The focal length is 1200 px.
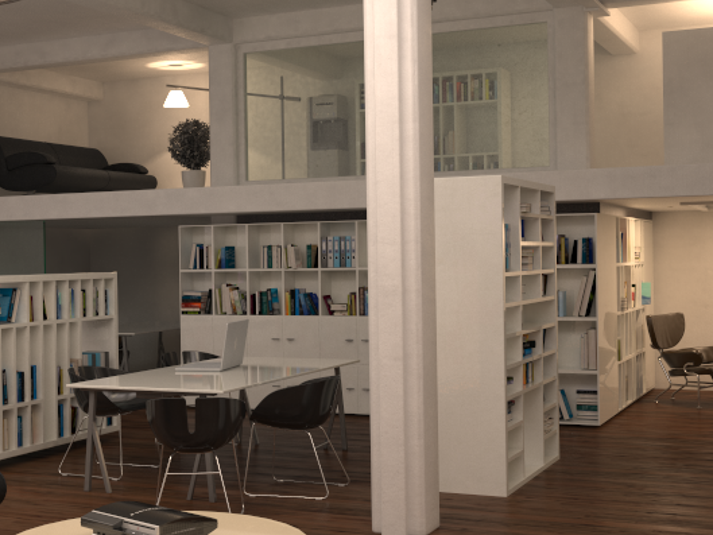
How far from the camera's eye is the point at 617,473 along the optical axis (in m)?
11.3

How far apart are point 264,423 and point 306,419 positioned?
38cm

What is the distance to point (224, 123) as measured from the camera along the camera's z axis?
16.4m

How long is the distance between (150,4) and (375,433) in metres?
7.50

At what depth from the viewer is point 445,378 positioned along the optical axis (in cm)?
1037

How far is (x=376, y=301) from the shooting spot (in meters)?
8.82

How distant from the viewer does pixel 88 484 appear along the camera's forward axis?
10.4 meters

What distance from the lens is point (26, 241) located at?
17.1 m

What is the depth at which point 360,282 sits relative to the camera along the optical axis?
1526cm

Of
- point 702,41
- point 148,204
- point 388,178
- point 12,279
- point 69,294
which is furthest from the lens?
point 148,204

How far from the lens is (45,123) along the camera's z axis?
67.8 ft

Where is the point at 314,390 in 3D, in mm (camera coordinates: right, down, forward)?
(-358, 1038, 10136)

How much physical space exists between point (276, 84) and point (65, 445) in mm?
5942

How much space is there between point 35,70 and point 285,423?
11.8 metres

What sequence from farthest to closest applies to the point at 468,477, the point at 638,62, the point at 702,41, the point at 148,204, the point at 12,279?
the point at 638,62 > the point at 148,204 > the point at 702,41 > the point at 12,279 > the point at 468,477

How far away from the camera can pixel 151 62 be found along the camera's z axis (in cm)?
1970

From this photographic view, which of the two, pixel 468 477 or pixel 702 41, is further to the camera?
pixel 702 41

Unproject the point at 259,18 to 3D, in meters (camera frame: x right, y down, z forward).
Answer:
(-1.32, -3.39, 16.17)

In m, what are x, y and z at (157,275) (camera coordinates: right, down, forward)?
(-3.61, 0.15, 21.39)

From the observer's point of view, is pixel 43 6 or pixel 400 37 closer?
pixel 400 37

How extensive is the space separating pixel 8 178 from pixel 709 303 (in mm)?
10796

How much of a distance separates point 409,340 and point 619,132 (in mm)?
10586

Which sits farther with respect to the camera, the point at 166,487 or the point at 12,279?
the point at 12,279
